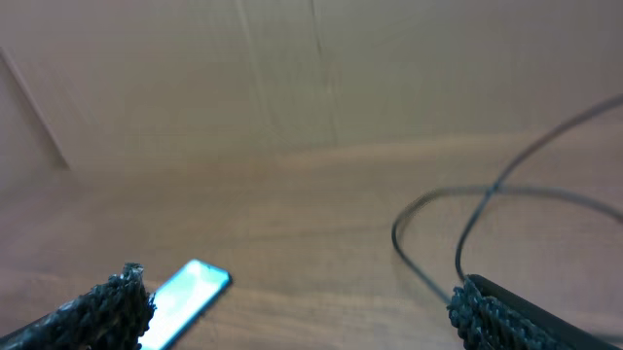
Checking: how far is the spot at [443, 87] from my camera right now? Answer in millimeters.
I'd estimate 533 millimeters.
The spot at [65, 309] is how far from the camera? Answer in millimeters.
Approximately 66 millimeters.
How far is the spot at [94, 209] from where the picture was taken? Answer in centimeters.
The spot at [94, 209] sits about 63.1 centimeters away.
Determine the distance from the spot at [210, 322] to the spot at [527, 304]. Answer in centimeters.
The distance is about 31.3 centimeters.
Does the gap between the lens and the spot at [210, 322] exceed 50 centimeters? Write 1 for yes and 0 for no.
0
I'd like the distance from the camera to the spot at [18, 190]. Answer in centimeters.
Somewhere near 87.2 centimeters.
